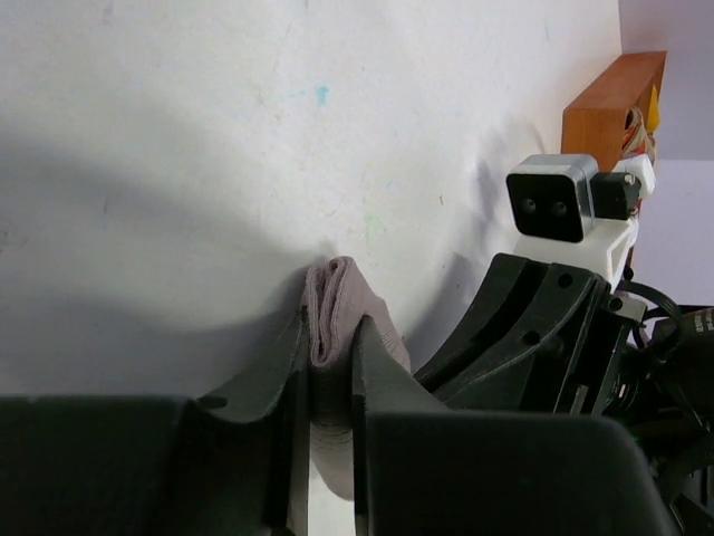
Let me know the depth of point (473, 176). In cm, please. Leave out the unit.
25.8
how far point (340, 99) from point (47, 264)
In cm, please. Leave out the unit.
10.6
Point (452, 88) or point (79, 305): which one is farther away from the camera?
point (452, 88)
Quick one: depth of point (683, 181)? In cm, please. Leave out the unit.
72.6
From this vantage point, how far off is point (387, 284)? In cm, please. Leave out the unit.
20.5
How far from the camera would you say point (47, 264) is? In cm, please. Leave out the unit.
9.4
